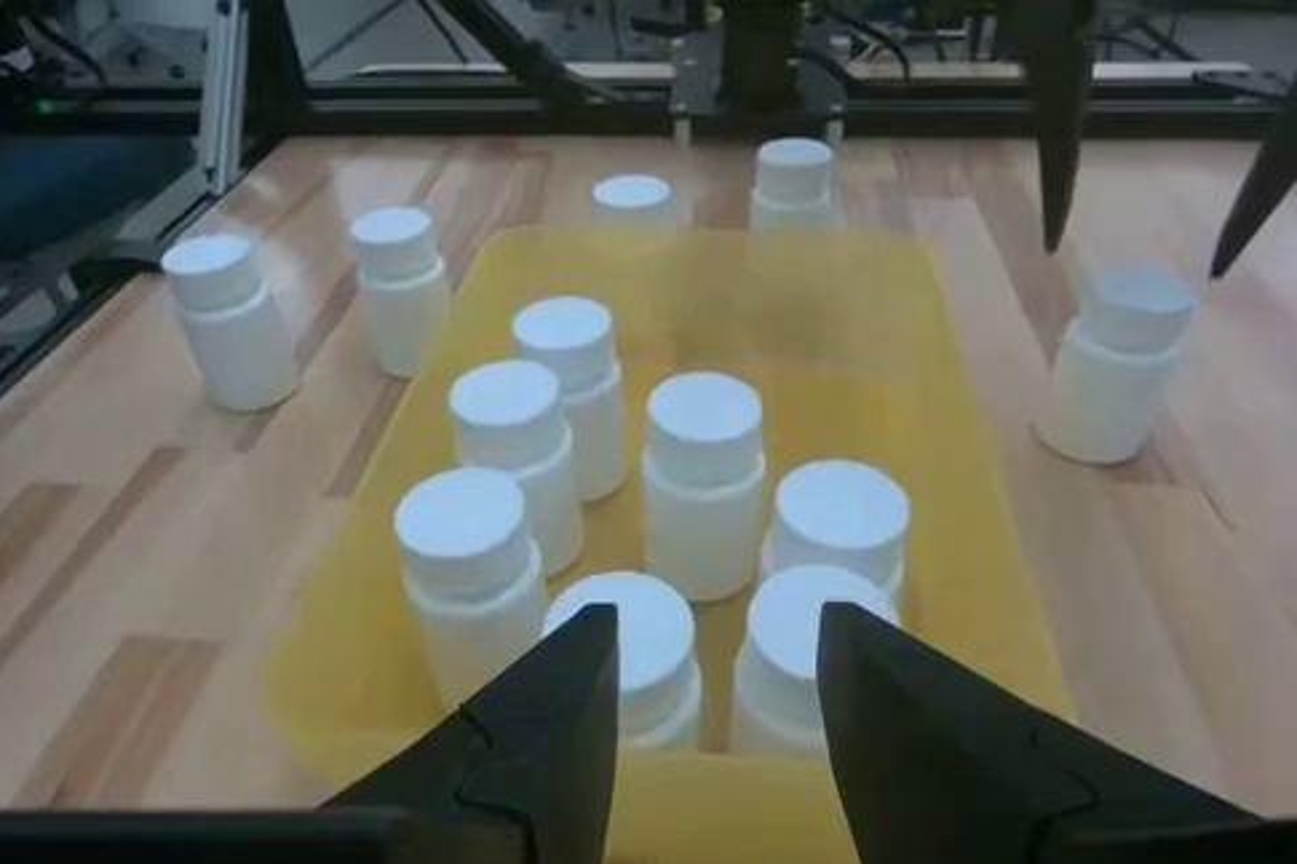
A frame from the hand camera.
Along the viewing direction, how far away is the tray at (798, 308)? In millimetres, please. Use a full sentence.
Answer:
The tray at (798, 308) has a depth from the camera of 388 mm.
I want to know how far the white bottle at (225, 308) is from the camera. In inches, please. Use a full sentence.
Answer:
Relative to the camera, the white bottle at (225, 308) sits at a depth of 14.4 in.
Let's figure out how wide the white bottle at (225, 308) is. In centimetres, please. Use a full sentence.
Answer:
Edge to edge, the white bottle at (225, 308) spans 3.9 cm.
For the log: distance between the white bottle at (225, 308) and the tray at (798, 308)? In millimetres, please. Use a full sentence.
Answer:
The tray at (798, 308) lies at a distance from the white bottle at (225, 308) of about 246 mm.
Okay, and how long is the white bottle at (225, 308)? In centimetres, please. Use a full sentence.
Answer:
In real life, the white bottle at (225, 308) is about 7.5 cm long.
